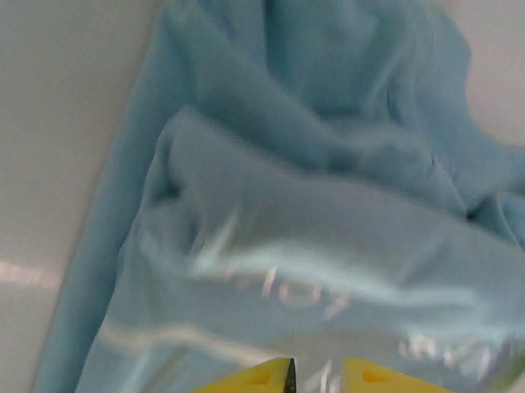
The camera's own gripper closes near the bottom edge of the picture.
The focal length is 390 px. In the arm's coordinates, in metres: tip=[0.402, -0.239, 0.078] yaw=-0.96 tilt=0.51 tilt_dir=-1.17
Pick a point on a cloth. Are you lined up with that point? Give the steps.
Cloth: pixel (306, 200)
Going straight down, the gripper lands at: (255, 285)
Gap right in the image ≈ 0.010 m
Gap up in the image ≈ 0.036 m
Image right, in the arm's axes = (cos(yaw), sin(yaw)) = (cos(-0.96), sin(-0.96)) = (0.574, -0.819)
Image up, in the arm's axes = (-sin(yaw), cos(yaw)) = (0.819, 0.574)
Move = gap right · image right + gap up · image up = 0.010 · (0.574, -0.819) + 0.036 · (0.819, 0.574) = (0.035, 0.012) m
Goal = tip + move = (0.402, -0.239) + (0.035, 0.012) = (0.437, -0.227) m
Length of the move = √(0.035² + 0.012²) = 0.037 m
Lined up (within 0.02 m)? 0.037 ≥ 0.02, so no
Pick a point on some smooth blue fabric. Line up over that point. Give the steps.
Smooth blue fabric: pixel (343, 90)
Going straight down, the gripper lands at: (255, 285)
Gap right in the image ≈ 0.039 m
Gap up in the image ≈ 0.054 m
Image right, in the arm's axes = (cos(yaw), sin(yaw)) = (cos(-0.96), sin(-0.96)) = (0.574, -0.819)
Image up, in the arm's axes = (-sin(yaw), cos(yaw)) = (0.819, 0.574)
Move = gap right · image right + gap up · image up = 0.039 · (0.574, -0.819) + 0.054 · (0.819, 0.574) = (0.067, -0.001) m
Goal = tip + move = (0.402, -0.239) + (0.067, -0.001) = (0.469, -0.240) m
Length of the move = √(0.067² + (-0.001)²) = 0.067 m
Lined up to begin with (within 0.02 m)? 0.067 ≥ 0.02, so no
